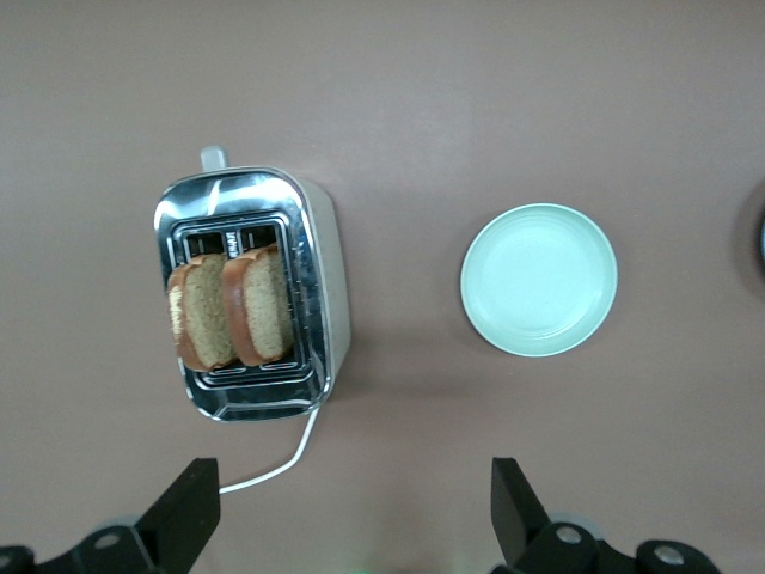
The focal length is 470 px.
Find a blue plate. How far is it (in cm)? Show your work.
Pixel: (540, 275)
Endpoints: (461, 279), (617, 279)
Size in pixels = 617 - 461 = 156 px
Physical size ≈ 19.9 cm
Distance from the camera = focal length × physical size / size in pixels = 470 × 19.9 / 156 = 60.0 cm
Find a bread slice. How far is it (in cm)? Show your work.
Pixel: (195, 286)
Endpoints: (195, 258), (205, 371)
Size in pixels = √((205 - 195)² + (371 - 258)²) = 113 px
Physical size ≈ 10.5 cm
Distance from the camera = focal length × physical size / size in pixels = 470 × 10.5 / 113 = 43.7 cm
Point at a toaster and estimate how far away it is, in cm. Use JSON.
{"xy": [227, 209], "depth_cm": 43.1}
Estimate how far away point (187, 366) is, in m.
0.419
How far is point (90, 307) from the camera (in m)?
0.643
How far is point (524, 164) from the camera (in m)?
0.591
